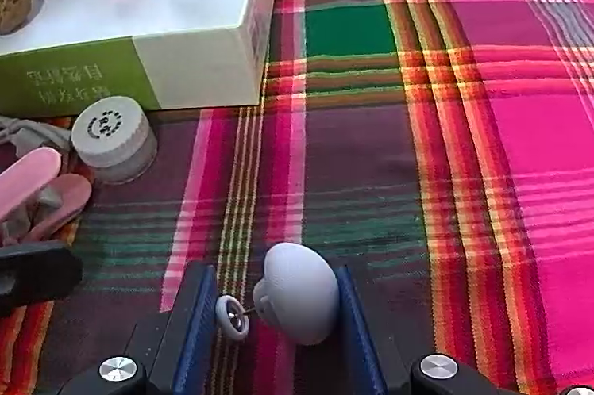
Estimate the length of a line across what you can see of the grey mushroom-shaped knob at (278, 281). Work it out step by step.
True size ≈ 2.0 cm
Edges: (275, 327), (282, 243)
Size in pixels = √((282 − 275)² + (327 − 243)²) = 84 px
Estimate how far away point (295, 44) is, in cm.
19.8
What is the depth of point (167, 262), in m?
0.14
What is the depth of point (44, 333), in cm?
12.9
